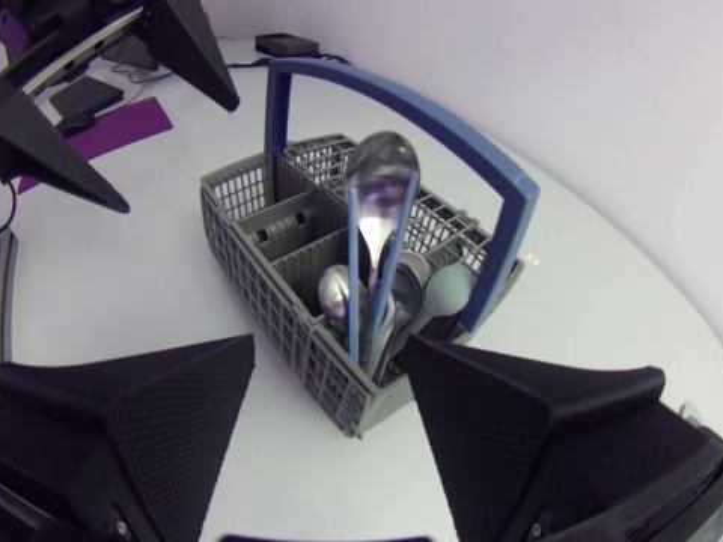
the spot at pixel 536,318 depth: 35.2 centimeters.
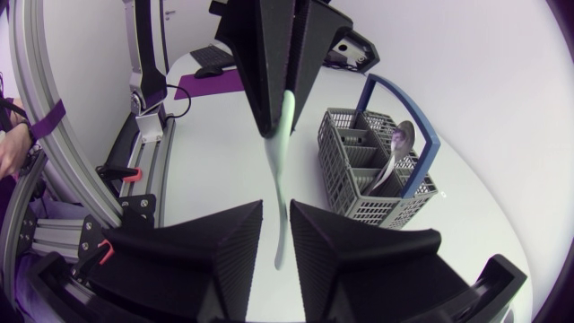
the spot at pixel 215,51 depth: 104.9 centimeters.
